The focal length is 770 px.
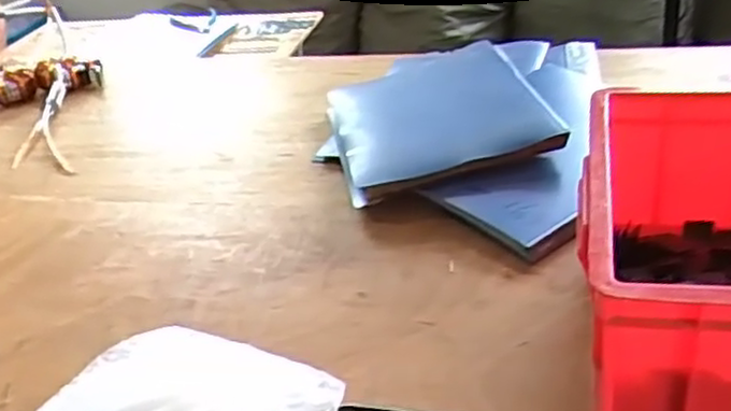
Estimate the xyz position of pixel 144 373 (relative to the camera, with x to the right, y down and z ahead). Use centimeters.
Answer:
(-16.4, 12.5, 57.2)

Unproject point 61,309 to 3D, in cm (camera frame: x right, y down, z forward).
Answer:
(-28.9, 9.9, 73.4)

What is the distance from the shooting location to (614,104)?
62.1 cm

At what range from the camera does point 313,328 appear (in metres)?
0.664

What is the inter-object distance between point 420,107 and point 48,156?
19.54 inches

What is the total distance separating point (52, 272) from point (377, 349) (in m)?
0.372

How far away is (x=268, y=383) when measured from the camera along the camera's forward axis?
1.833 ft

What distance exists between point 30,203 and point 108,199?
0.312 feet

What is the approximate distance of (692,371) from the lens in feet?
1.499

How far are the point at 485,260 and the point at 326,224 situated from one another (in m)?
0.179

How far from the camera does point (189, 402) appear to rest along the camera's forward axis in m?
0.547

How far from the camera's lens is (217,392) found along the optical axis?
21.83 inches

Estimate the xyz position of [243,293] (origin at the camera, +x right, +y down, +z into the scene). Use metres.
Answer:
(-0.114, 0.082, 0.719)

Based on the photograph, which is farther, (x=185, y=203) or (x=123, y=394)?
(x=185, y=203)

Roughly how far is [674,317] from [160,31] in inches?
51.72

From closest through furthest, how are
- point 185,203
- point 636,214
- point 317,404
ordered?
point 317,404
point 636,214
point 185,203

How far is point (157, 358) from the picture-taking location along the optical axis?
586 mm

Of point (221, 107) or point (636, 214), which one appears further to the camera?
point (221, 107)

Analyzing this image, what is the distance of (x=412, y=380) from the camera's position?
1.935ft

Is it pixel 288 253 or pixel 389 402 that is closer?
pixel 389 402

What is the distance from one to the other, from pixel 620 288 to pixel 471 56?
2.014ft

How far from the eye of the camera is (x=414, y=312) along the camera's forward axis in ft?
2.182

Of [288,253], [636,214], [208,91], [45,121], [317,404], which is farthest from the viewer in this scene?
[208,91]
